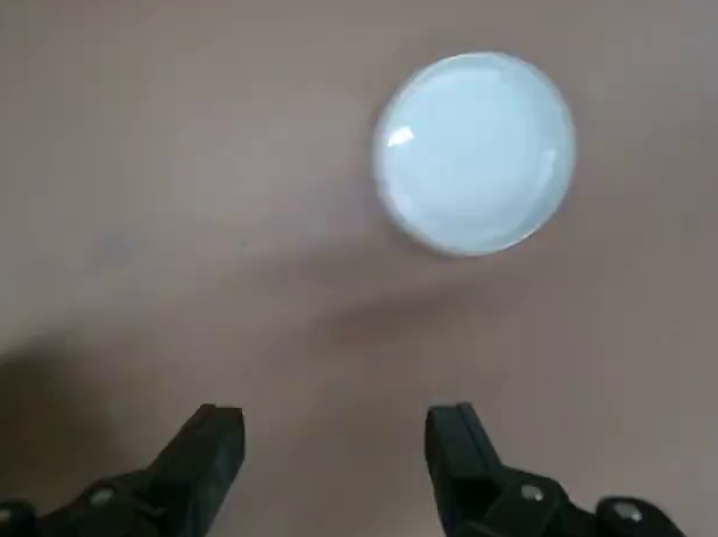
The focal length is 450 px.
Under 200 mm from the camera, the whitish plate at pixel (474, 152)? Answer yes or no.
no
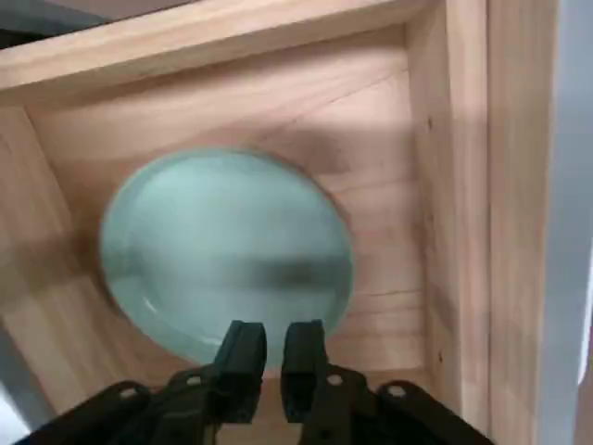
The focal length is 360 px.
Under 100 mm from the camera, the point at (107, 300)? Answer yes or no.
no
